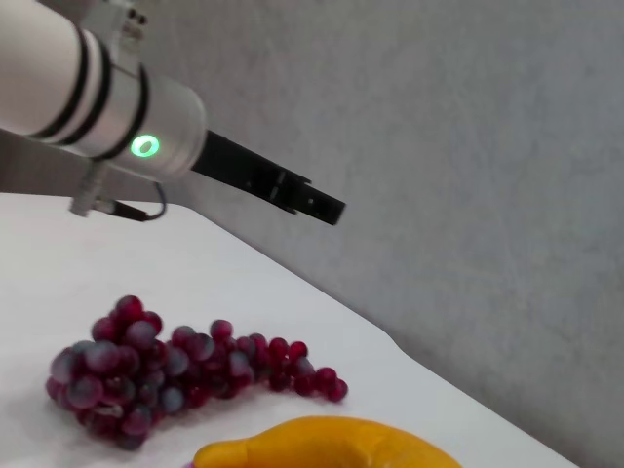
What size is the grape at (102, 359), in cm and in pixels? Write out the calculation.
Real span ≈ 2.1 cm
Edge pixels: (102, 341), (102, 372)
Apparent span = 372 − 341 = 31 px
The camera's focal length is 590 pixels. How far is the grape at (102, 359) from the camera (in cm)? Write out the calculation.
Distance = focal length × real span ÷ apparent span = 590 × 2.1 ÷ 31 = 40.0 cm
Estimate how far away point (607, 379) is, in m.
0.599
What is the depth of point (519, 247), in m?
0.658
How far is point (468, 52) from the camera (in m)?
0.696
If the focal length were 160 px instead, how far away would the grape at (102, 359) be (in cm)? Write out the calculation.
Distance = focal length × real span ÷ apparent span = 160 × 2.1 ÷ 31 = 10.8 cm
